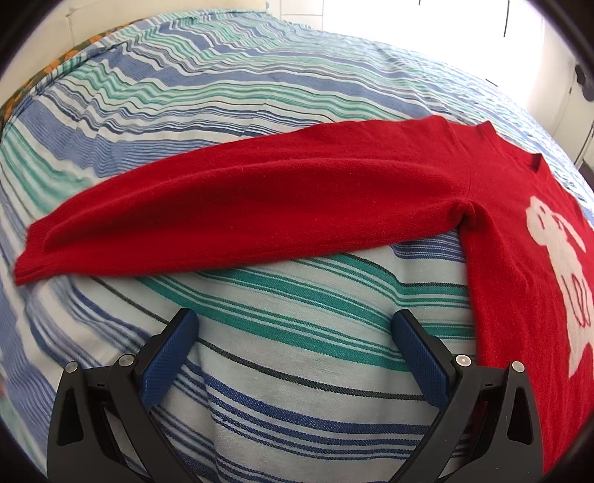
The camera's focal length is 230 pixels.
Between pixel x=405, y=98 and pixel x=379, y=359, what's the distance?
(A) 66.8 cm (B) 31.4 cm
B
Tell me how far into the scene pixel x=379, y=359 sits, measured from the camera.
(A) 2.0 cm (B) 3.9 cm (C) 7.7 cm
C
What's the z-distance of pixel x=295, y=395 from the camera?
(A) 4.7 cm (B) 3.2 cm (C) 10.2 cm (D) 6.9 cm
D
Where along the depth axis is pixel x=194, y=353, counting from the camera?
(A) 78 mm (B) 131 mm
A
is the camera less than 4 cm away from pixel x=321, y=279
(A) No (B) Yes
A
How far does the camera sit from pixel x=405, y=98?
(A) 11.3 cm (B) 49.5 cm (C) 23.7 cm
C
